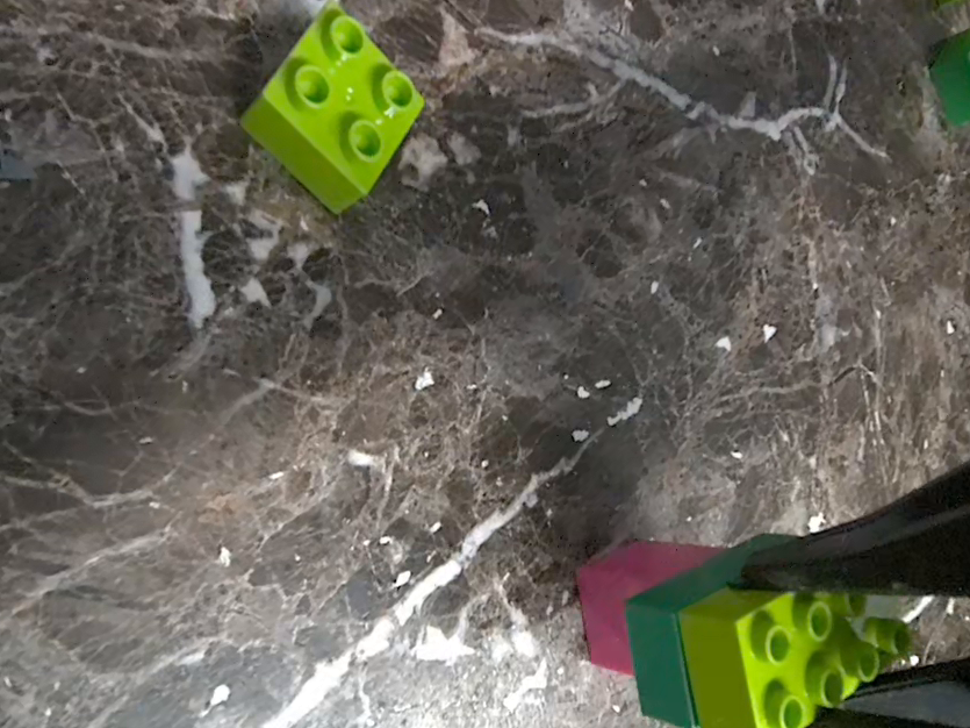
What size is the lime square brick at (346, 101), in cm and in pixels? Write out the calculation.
True span ≈ 3.7 cm
Opposite edges: (288, 172), (385, 55)
Span in the image = sqrt((385 - 288)^2 + (172 - 55)^2) = 152 px
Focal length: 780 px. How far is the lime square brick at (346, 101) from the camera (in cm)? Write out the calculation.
Depth = focal length * true span / span in the image = 780 * 3.7 / 152 = 19.0 cm
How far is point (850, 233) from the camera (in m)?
0.35
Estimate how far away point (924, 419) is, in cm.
38.4
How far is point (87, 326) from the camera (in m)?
0.17
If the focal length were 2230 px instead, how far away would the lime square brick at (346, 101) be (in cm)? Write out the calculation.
Depth = focal length * true span / span in the image = 2230 * 3.7 / 152 = 54.3 cm
